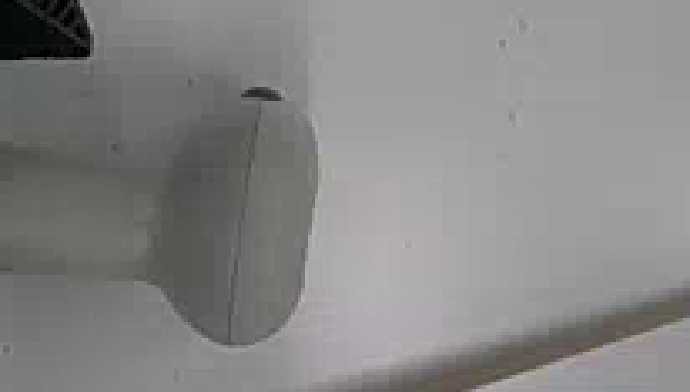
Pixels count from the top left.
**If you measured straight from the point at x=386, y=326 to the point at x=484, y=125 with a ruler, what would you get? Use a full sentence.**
The direct distance between the point at x=386, y=326 and the point at x=484, y=125 works out to 9 centimeters.

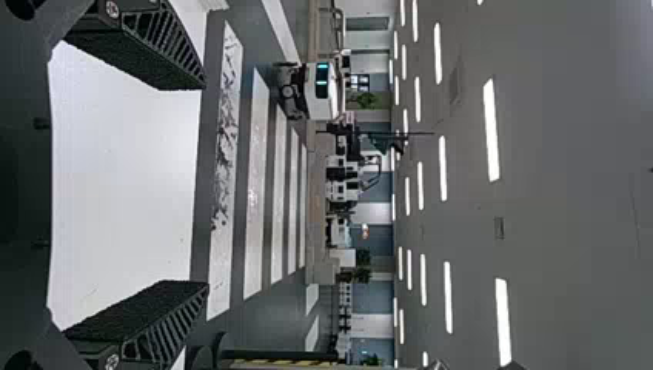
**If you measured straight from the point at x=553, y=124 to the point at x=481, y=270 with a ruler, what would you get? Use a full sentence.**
The direct distance between the point at x=553, y=124 and the point at x=481, y=270 works out to 236 centimeters.

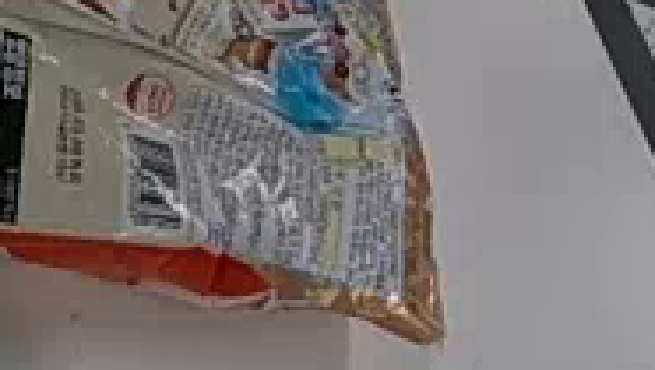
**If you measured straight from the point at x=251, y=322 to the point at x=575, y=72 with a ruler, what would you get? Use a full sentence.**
The direct distance between the point at x=251, y=322 and the point at x=575, y=72 works out to 33 centimeters.

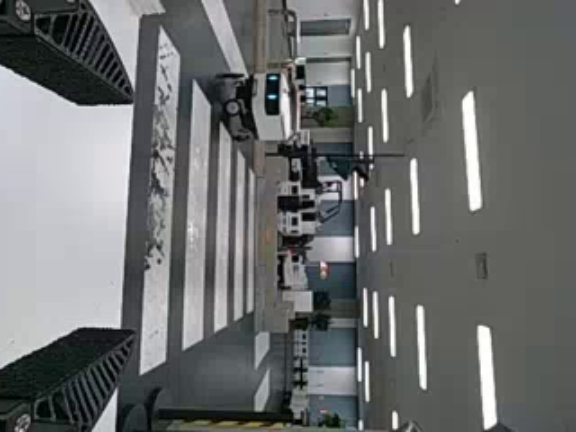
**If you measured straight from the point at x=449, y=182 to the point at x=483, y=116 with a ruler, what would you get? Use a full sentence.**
The direct distance between the point at x=449, y=182 and the point at x=483, y=116 works out to 115 centimeters.

